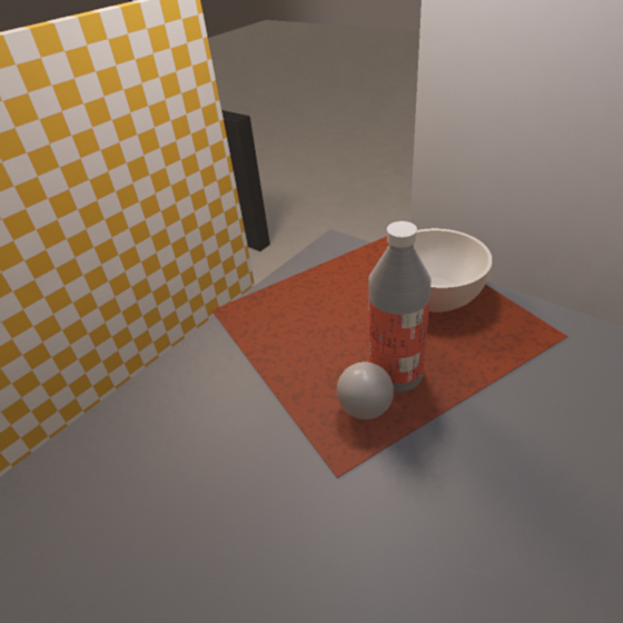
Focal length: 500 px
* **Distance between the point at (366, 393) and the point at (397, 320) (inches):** 3.4 inches
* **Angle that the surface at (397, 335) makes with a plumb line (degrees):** 0°
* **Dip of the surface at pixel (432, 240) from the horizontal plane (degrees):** 84°
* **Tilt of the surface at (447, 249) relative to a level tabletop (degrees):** 74°
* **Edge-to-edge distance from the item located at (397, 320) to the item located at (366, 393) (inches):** 0.2 inches
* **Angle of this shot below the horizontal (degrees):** 40°
